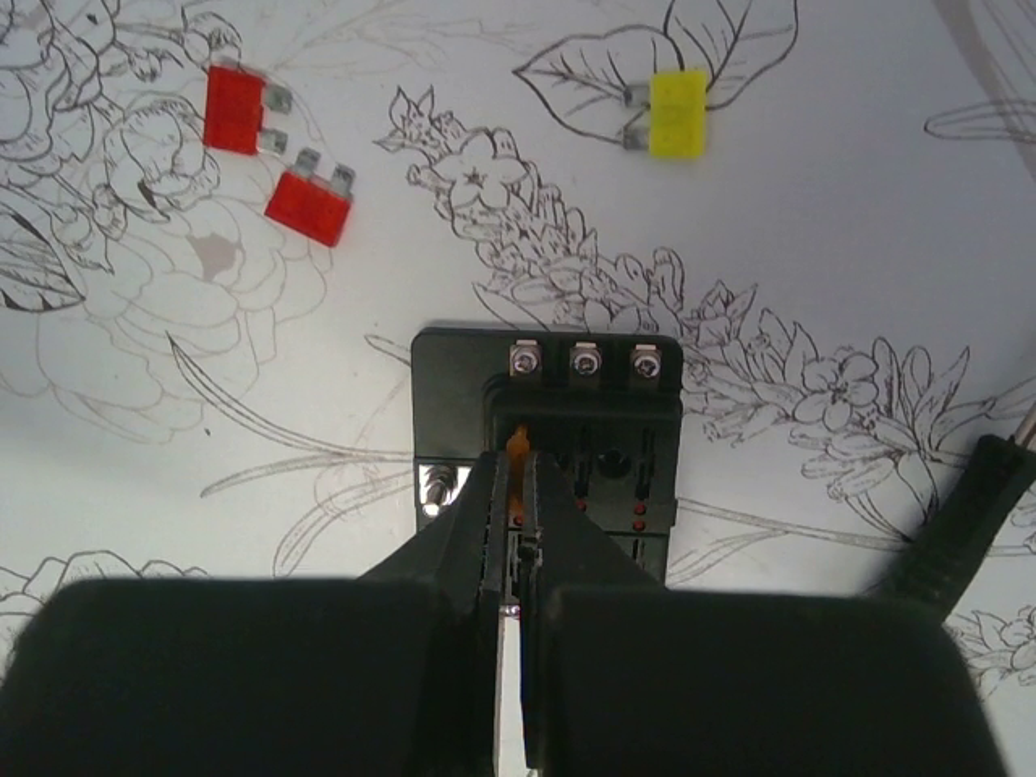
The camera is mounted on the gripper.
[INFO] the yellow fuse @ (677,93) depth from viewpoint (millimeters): 147
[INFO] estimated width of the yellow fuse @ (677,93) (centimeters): 1.3
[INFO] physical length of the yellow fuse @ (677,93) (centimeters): 1.9
